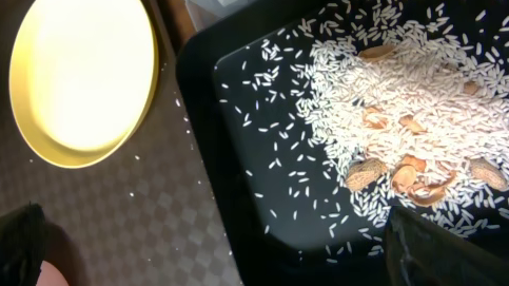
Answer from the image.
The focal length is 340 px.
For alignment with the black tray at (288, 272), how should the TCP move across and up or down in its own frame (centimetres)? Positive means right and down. (5.3, 13.1)
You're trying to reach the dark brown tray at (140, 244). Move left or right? left
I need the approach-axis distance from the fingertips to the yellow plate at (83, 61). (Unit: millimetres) 248
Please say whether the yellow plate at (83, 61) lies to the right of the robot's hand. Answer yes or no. no
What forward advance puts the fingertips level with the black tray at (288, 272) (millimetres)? 97
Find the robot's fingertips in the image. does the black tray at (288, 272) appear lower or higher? lower
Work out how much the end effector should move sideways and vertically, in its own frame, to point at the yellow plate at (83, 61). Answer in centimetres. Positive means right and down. (-12.5, 2.4)
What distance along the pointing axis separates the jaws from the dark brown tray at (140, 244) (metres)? 0.148
